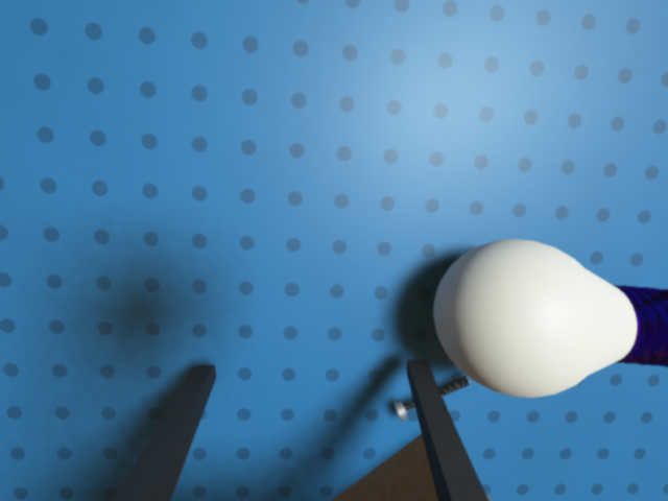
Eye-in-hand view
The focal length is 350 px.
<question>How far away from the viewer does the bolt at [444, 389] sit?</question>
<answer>13.8 centimeters.</answer>
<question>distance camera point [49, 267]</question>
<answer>12.6 centimeters.</answer>
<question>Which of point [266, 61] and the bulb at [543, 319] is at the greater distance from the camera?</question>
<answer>Point [266, 61].</answer>
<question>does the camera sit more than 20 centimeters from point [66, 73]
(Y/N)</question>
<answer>N.</answer>
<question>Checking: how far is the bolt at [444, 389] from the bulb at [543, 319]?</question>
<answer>6.1 centimeters.</answer>
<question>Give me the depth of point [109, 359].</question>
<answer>13.2 centimeters.</answer>
